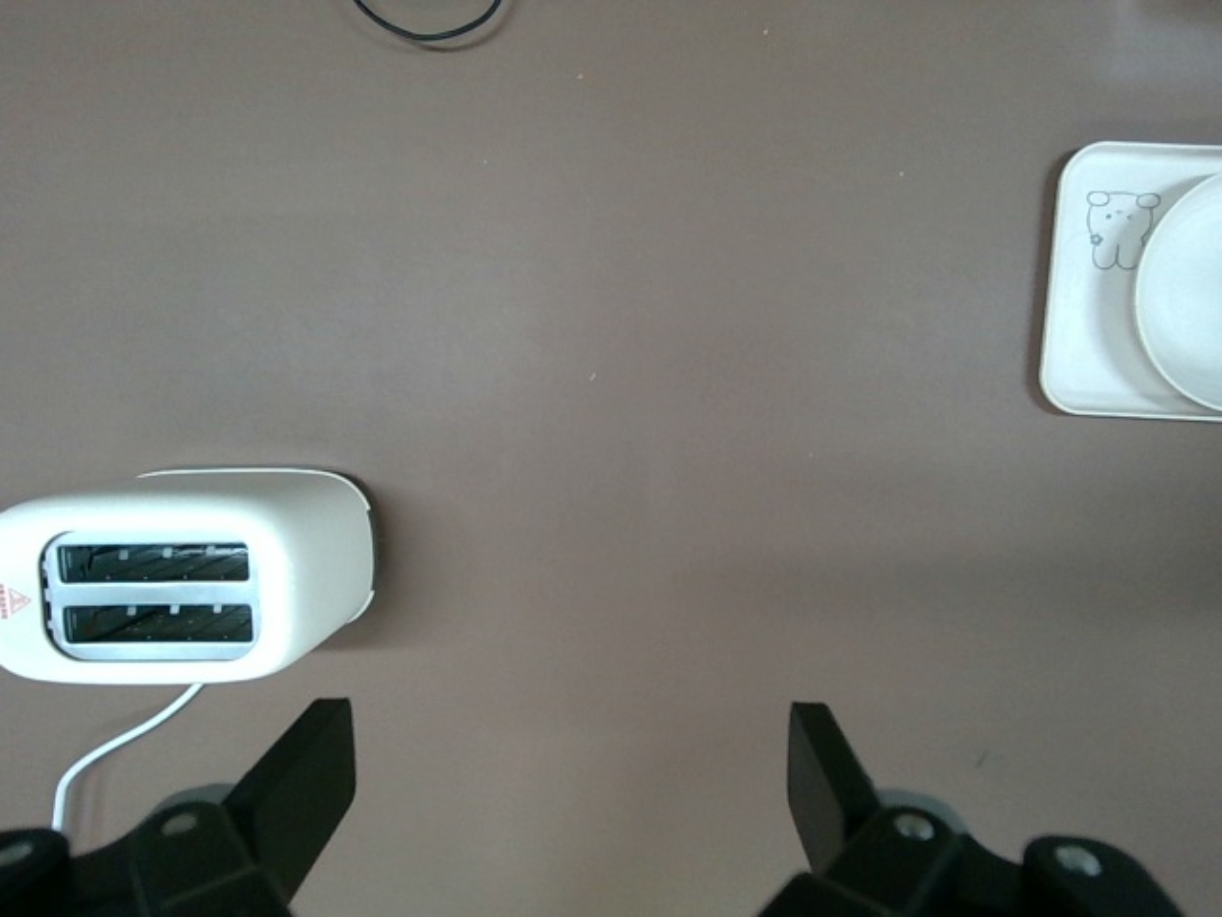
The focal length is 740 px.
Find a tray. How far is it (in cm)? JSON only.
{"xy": [1117, 190], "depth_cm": 60.8}
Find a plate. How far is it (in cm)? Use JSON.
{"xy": [1180, 262], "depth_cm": 61.3}
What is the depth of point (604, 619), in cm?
64.4
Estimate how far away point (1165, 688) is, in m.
0.644
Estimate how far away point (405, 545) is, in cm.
64.0
